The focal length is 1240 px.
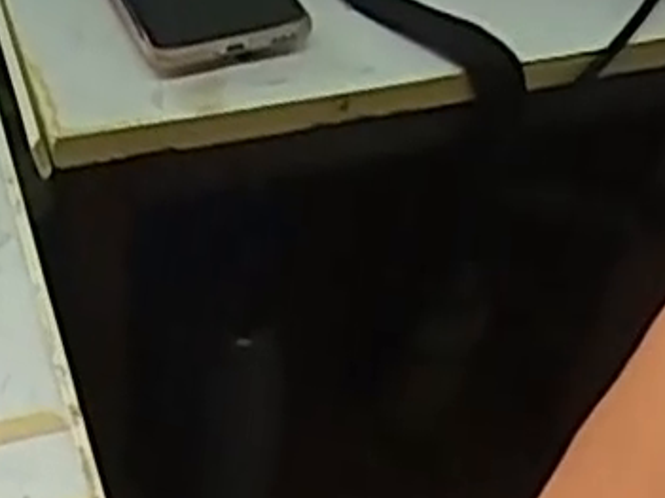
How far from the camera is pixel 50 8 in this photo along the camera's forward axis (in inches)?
21.42

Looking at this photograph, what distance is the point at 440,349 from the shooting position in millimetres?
926

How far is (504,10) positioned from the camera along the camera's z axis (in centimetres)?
57.7

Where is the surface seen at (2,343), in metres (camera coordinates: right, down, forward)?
(-0.116, 0.033, 0.429)

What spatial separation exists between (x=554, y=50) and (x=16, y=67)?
0.765 feet

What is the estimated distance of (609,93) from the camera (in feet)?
1.960

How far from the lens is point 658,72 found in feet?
1.951

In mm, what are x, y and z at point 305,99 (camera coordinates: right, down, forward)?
(-12, -62, 529)

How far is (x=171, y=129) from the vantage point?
0.513 meters

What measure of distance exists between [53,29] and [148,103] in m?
0.061

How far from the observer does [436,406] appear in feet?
3.151

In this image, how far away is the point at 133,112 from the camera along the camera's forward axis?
511 millimetres

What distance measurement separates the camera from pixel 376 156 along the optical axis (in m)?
0.584

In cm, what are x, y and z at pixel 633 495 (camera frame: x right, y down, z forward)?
(6.5, 5.4, 27.4)

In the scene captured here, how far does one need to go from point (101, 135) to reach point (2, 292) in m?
0.089
